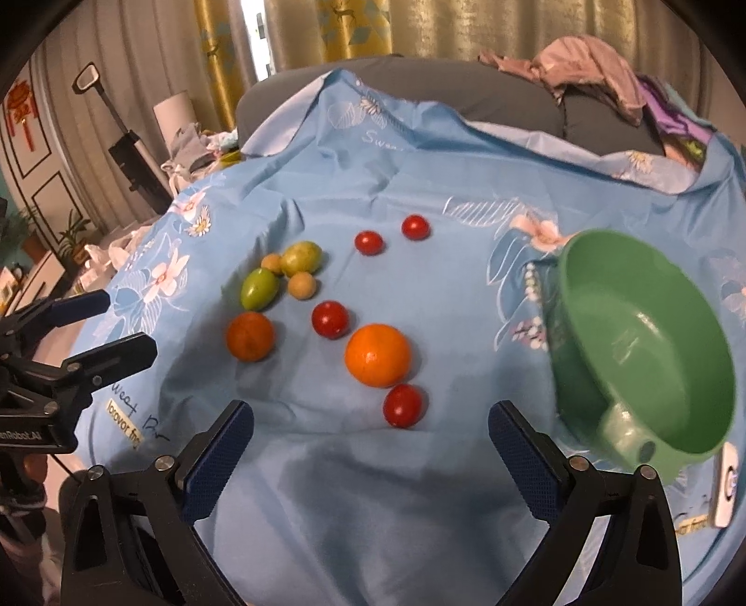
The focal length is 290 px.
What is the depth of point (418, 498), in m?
0.14
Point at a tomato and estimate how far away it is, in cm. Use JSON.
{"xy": [404, 406], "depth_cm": 17.5}
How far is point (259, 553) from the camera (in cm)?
12.7
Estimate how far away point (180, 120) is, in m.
0.72
